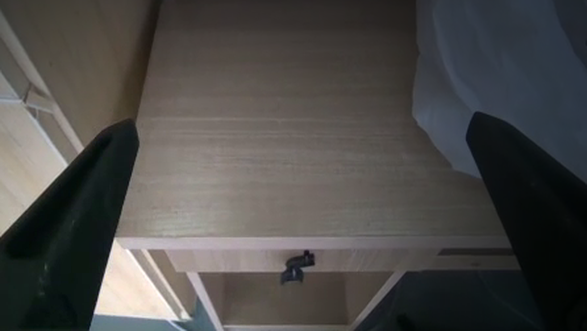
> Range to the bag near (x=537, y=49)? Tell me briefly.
Roughly 373 mm.
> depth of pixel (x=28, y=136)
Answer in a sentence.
Pixel (x=28, y=136) sits about 351 mm away.
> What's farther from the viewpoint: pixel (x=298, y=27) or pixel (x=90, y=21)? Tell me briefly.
Pixel (x=298, y=27).
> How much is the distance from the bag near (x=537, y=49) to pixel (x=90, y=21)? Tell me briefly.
Close to 390 mm.
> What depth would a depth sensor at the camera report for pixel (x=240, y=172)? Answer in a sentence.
I'd estimate 416 mm.
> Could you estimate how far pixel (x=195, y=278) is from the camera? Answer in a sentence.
That's 598 mm.
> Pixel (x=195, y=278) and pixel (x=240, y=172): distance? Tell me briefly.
Estimated: 250 mm.
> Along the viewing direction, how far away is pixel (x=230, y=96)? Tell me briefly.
Looks like 464 mm.
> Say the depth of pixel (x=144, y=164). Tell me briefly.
Around 414 mm.
